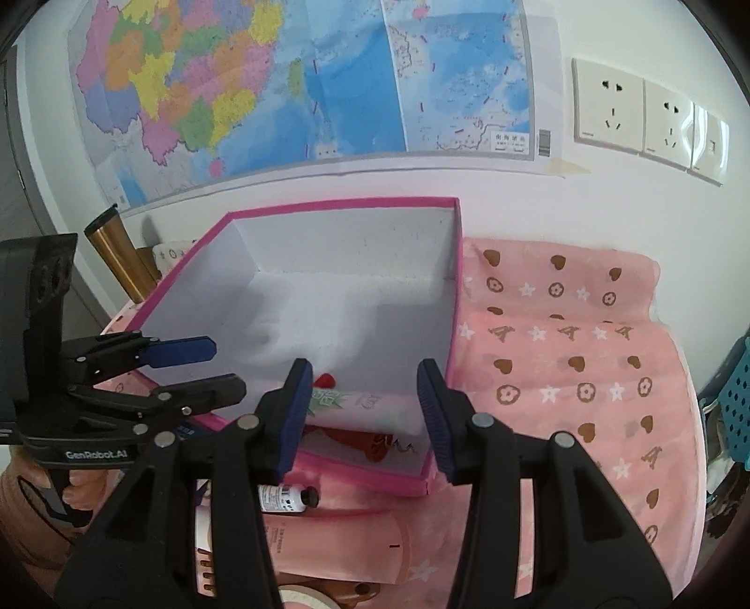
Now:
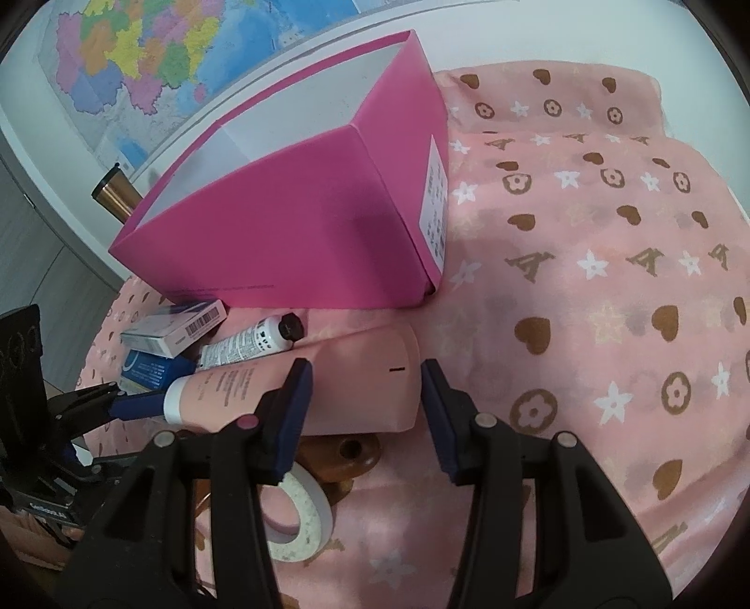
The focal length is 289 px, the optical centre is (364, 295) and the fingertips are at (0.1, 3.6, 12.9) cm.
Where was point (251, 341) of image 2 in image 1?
[275, 502]
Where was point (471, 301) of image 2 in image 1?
[451, 501]
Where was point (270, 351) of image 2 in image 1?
[293, 511]
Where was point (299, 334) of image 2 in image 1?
[316, 501]
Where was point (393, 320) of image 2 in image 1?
[392, 506]
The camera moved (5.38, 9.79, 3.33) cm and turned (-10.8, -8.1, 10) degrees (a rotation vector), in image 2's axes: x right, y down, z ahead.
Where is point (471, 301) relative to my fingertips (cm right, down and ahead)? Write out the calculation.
Match in image 1: (451, 501)
Lens distortion: too large to triangulate
Depth ≈ 14.0 cm
Right of the camera ≈ 5.4 cm
Down from the camera ≈ 0.3 cm
From the fingertips = (right, down, depth) - fingertips = (5.4, 0.3, 14.0) - (0.1, 3.6, 12.9) = (5.3, -3.3, 1.1) cm
Between the fingers? no
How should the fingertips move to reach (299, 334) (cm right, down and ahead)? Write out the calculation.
Match in image 1: (316, 501)
Lens distortion: too large to triangulate
Depth ≈ 17.2 cm
Right of the camera = (x - centre x) · depth / focal length = (299 - 364) · 17.2 / 289 = -3.9 cm
Down from the camera = (y - centre y) · depth / focal length = (334 - 295) · 17.2 / 289 = 2.3 cm
From the fingertips = (right, down, depth) - fingertips = (-3.9, 2.3, 17.2) - (0.1, 3.6, 12.9) = (-4.0, -1.3, 4.3) cm
Between the fingers? no
